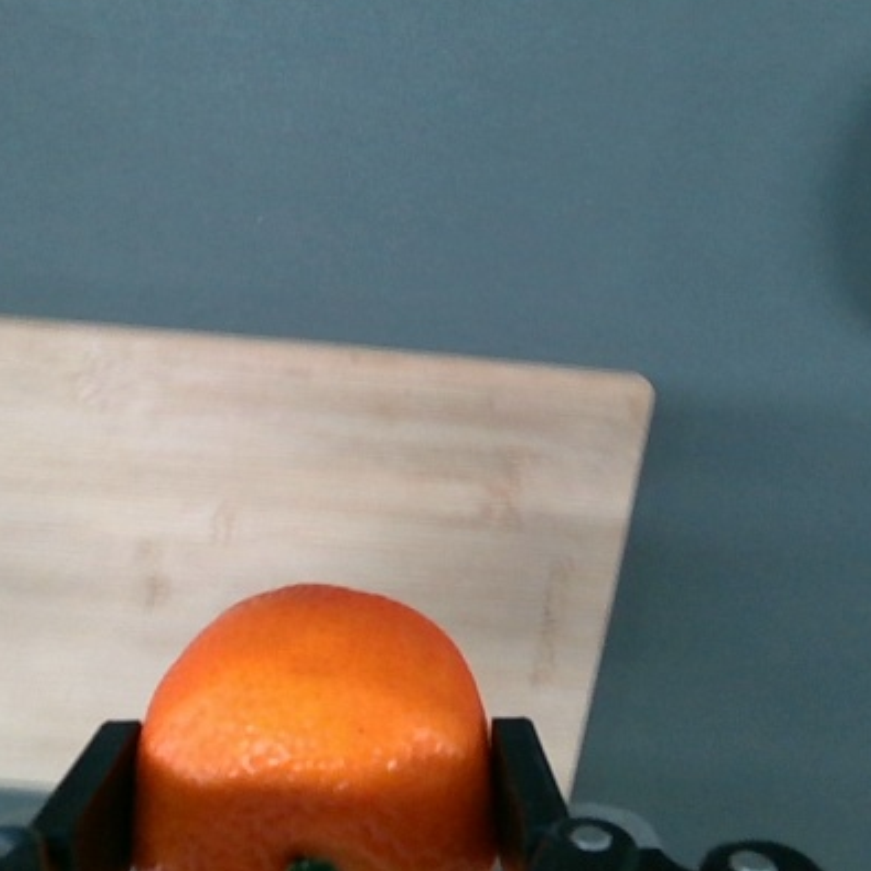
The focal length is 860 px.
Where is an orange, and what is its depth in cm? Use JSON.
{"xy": [314, 823], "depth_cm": 13.3}
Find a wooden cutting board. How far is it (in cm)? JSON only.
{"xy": [98, 484], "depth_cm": 37.8}
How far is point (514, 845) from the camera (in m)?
0.134
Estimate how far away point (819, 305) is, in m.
0.365
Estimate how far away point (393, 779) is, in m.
0.135
